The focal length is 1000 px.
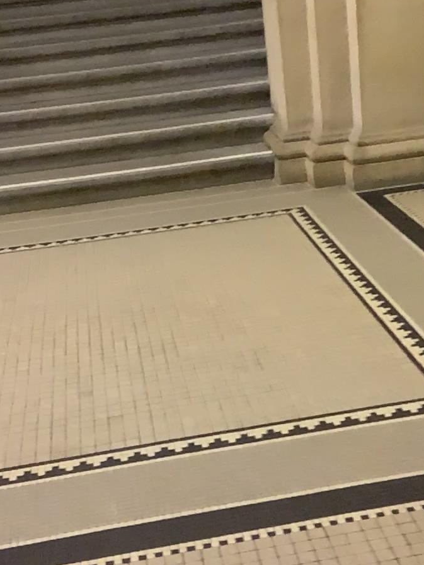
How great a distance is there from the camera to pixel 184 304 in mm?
4048

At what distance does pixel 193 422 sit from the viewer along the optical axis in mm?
3073

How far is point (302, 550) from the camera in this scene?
2.39 metres

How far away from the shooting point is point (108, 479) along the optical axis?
281cm

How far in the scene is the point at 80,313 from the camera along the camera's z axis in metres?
4.08

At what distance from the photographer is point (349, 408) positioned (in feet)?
9.98

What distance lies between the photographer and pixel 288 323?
374cm
